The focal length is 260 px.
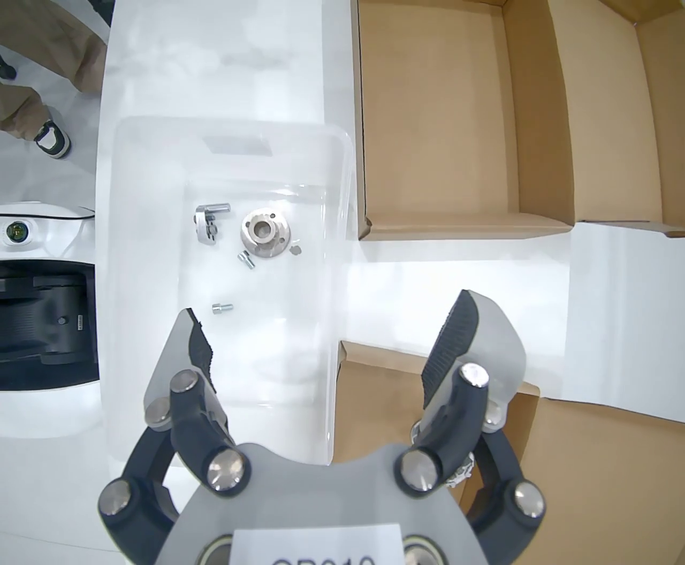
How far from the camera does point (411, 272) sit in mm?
311

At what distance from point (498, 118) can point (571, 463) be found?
0.401m

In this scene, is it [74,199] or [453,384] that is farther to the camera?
[74,199]

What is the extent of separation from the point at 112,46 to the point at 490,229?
50.7 centimetres

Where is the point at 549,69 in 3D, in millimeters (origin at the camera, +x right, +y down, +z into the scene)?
(233, -226, 245)

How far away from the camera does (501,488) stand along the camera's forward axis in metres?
0.064

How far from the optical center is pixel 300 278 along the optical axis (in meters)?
0.306

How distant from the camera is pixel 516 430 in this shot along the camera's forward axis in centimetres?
26.5

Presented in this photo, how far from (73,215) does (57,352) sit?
13.76 inches

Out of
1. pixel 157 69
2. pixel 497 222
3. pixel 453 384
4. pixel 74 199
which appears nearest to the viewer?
pixel 453 384

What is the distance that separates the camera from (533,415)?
0.819 feet

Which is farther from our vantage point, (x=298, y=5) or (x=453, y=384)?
(x=298, y=5)

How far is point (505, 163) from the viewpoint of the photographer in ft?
1.012

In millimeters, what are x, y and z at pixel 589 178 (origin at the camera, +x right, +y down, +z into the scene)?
(268, -104, 246)

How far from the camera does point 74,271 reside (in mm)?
601

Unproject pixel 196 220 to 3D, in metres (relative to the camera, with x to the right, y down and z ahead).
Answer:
(-0.155, -0.064, 0.285)

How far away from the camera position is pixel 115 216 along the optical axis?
11.76 inches

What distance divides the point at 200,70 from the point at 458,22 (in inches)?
13.20

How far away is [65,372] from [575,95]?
1.064m

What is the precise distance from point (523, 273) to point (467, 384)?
0.317 meters

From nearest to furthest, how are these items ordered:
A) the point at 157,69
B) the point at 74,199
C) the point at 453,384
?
the point at 453,384 < the point at 157,69 < the point at 74,199

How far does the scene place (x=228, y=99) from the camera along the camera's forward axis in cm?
29.7
